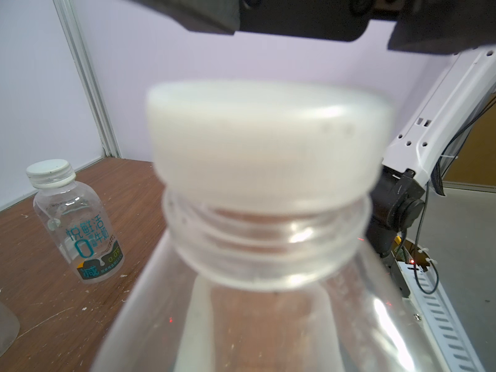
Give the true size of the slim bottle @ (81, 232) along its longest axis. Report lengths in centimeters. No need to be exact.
It's about 16 centimeters long.
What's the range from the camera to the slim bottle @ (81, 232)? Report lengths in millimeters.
262 millimeters.
